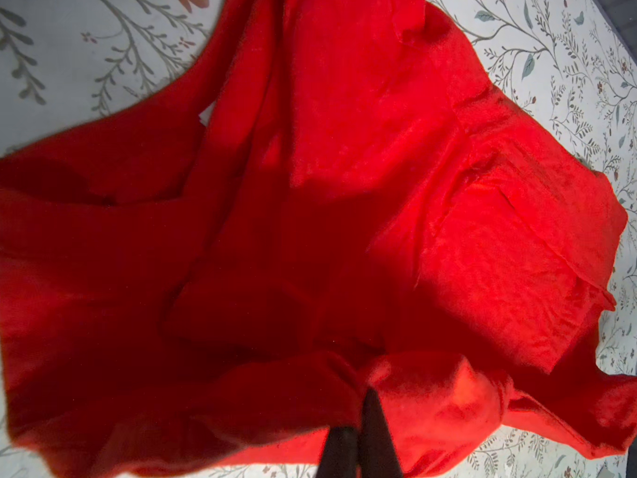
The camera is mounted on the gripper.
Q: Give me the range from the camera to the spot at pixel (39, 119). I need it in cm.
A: 14 centimetres.
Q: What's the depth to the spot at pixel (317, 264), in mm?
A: 179 millimetres.
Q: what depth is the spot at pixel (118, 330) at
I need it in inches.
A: 6 inches.
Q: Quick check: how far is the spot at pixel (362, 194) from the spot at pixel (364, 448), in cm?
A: 14 centimetres.
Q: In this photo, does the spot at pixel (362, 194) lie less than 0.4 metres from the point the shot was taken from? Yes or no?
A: Yes.
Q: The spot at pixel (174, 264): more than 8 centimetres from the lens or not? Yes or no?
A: Yes.
